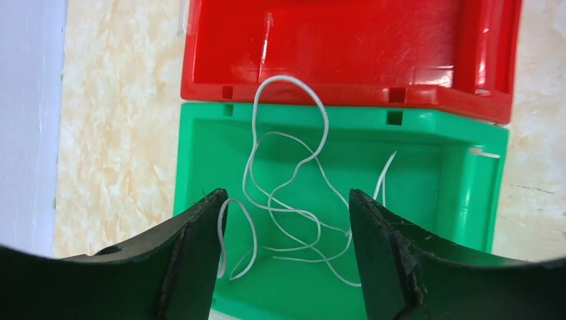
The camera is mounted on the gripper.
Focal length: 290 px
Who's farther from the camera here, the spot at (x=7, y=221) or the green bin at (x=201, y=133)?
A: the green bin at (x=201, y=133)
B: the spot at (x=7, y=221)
B
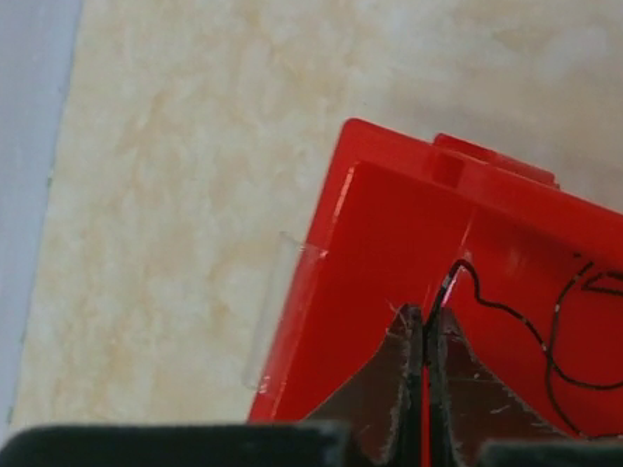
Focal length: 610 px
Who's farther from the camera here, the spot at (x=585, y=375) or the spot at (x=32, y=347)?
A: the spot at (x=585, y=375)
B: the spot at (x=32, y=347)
B
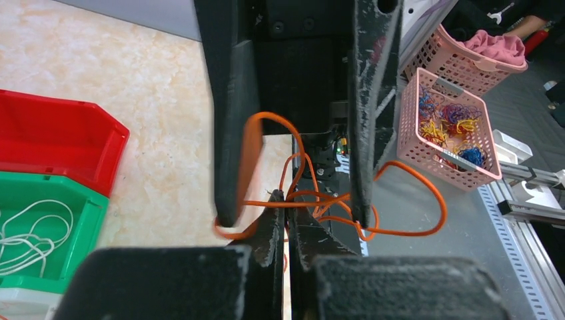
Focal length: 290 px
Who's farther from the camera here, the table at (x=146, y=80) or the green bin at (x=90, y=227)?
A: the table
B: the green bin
A
